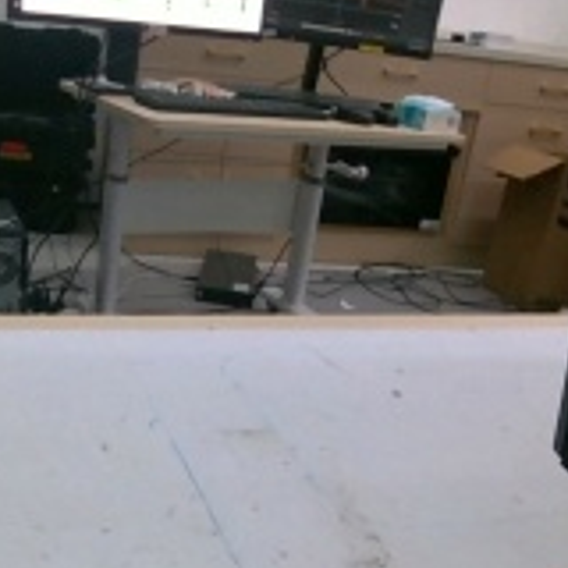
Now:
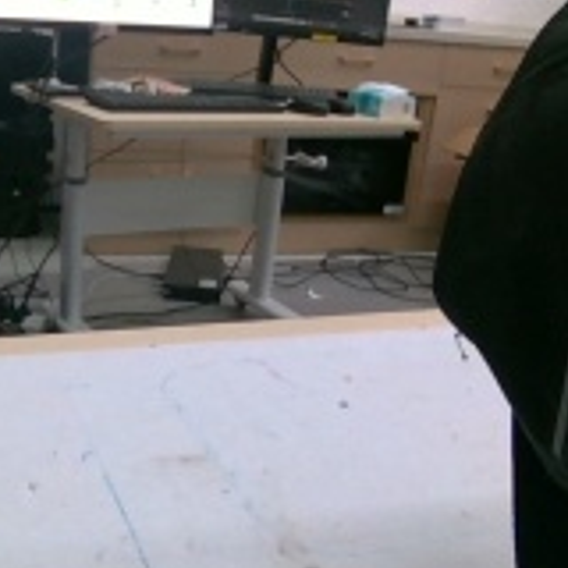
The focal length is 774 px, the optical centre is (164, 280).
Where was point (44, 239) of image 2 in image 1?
[83, 235]
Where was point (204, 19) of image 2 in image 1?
[253, 25]
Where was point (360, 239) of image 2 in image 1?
[394, 252]
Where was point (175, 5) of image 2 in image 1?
[226, 9]
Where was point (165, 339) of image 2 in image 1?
[222, 323]
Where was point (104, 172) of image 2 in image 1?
[145, 171]
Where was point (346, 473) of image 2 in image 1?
[401, 455]
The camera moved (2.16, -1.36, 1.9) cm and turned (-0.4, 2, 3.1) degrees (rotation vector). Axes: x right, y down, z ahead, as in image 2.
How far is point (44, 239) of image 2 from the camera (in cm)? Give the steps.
Same point in image 1: (83, 235)
Lens distortion: small
Corrected for the turn = (83, 235) rotated by (0.4, -2, -3.1) degrees = (53, 235)
Shift in x = 53 − 44 = 9 px, too small to triangulate
Depth ≈ 295.5 cm
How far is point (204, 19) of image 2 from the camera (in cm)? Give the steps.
Same point in image 1: (253, 25)
Lens distortion: small
Corrected for the turn = (253, 25) rotated by (0.4, -2, -3.1) degrees = (212, 16)
Shift in x = 212 − 204 = 8 px, too small to triangulate
Depth ≈ 187.2 cm
